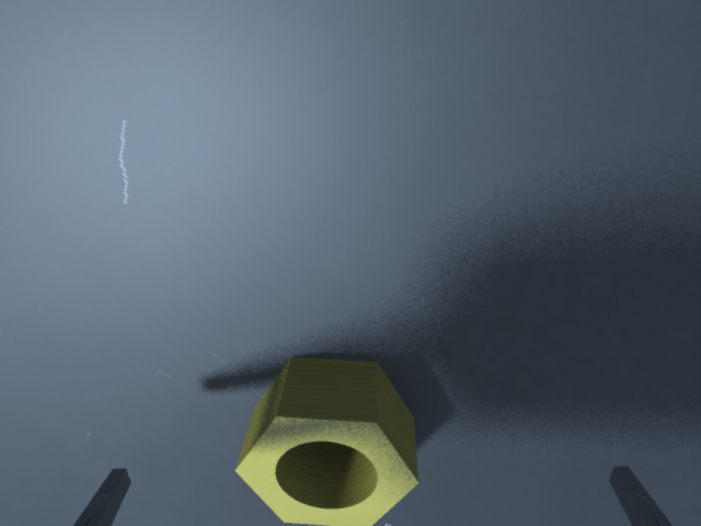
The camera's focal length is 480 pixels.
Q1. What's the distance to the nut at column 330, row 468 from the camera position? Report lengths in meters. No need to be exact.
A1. 0.13 m

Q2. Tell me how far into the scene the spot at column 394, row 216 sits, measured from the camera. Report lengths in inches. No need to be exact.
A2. 4 in

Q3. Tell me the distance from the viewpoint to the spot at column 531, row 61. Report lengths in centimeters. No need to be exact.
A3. 9 cm

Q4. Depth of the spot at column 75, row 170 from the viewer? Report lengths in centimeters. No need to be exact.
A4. 10 cm

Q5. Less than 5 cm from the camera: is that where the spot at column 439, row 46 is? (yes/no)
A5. no

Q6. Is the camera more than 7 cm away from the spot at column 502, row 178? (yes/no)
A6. yes

